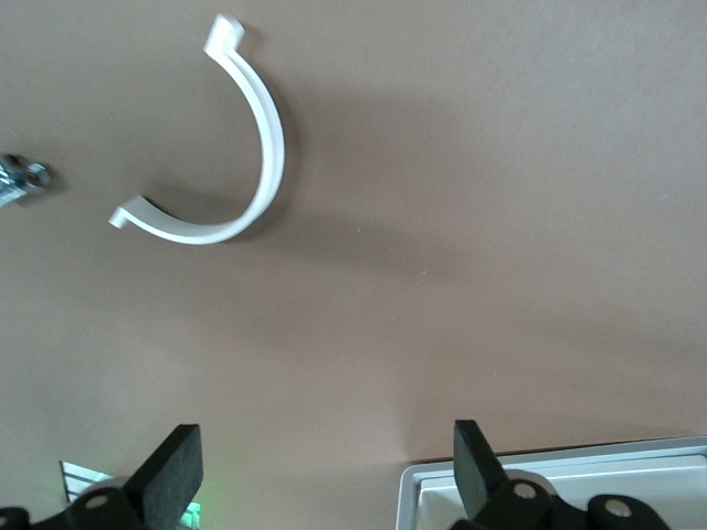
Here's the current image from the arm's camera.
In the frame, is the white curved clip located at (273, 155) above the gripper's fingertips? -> Yes.
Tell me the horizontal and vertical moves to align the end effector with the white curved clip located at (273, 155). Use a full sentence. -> The lateral and vertical move bringing the gripper in line with the white curved clip located at (273, 155) is 0.05m to the left and 0.13m up.
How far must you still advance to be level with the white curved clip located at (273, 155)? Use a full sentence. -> Counting only the direction the gripper points, the white curved clip located at (273, 155) is ahead of the jaw tips by 0.15m.
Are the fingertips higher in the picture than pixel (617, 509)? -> Yes.
